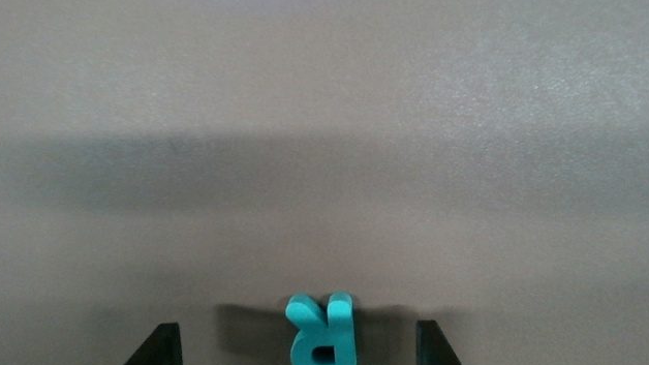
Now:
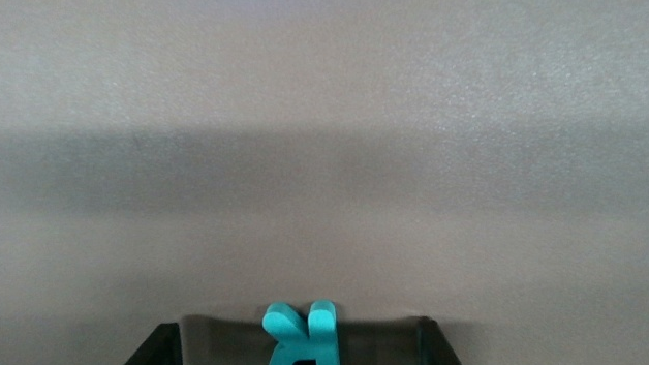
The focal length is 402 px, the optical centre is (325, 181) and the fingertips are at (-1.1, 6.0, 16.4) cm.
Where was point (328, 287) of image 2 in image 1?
[345, 280]
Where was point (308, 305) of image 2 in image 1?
[327, 297]
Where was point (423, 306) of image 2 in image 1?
[432, 298]
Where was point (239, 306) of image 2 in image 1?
[262, 297]
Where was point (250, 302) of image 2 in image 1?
[273, 293]
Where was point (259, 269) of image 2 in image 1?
[282, 263]
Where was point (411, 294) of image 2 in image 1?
[422, 287]
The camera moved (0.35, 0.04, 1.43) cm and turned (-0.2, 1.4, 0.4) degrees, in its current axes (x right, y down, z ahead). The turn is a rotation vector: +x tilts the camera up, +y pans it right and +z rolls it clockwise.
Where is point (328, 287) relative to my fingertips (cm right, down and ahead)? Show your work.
In image 1: (345, 280)
Lens distortion: small
With the camera's turn undone = (345, 280) rotated by (0.2, -1.4, -0.4) degrees = (336, 278)
Parallax in y = 278 − 287 = -9 px, too small to triangulate
Depth by eye ≈ 14.6 cm
Right of the camera = (x − centre x) × depth ÷ focal length = (328 − 325) × 14.6 ÷ 402 = 0.1 cm
Down from the camera = (y − centre y) × depth ÷ focal length = (287 − 181) × 14.6 ÷ 402 = 3.8 cm
From the fingertips = (right, down, depth) − fingertips = (0.1, 3.8, 14.6) − (-1.1, 6.0, 16.4) = (1.2, -2.2, -1.8) cm
Between the fingers? no
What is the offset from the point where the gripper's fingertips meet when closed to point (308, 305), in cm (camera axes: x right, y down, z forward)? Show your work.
In image 1: (327, 297)
Lens distortion: small
With the camera's turn undone = (327, 297) rotated by (0.2, -1.4, -0.4) degrees = (318, 296)
Parallax in x = 318 − 308 = 10 px
Pixels from centre = 318 − 325 = -7 px
Depth = (focal length × move right − pixels from centre × move ahead) ÷ parallax = (402 × 0.35 − (-7) × 1.43) ÷ 10 = (140.7 − (-10.01)) ÷ 10 = 150.71 ÷ 10 = 15.1 cm
Right of the camera = (x − centre x) × depth ÷ focal length = (308 − 325) × 15.1 ÷ 402 = -0.6 cm
Down from the camera = (y − centre y) × depth ÷ focal length = (305 − 181) × 15.1 ÷ 402 = 4.7 cm
From the fingertips = (right, down, depth) − fingertips = (-0.6, 4.7, 15.1) − (-1.1, 6.0, 16.4) = (0.5, -1.3, -1.3) cm
Between the fingers? maybe
